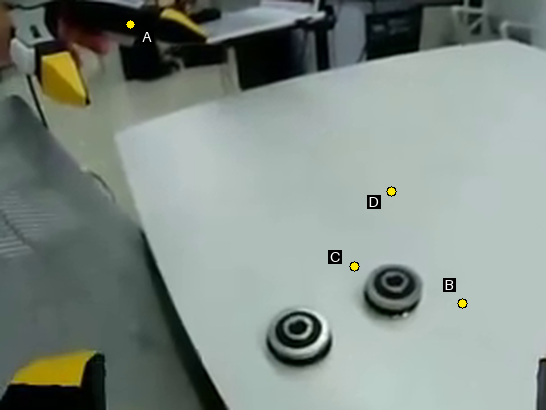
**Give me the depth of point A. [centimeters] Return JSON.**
{"value_cm": 27.8}

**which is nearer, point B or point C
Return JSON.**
{"value": "point B"}

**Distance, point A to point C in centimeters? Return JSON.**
{"value_cm": 27.6}

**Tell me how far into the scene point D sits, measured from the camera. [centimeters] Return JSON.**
{"value_cm": 37.9}

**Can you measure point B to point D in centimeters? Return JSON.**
{"value_cm": 15.3}

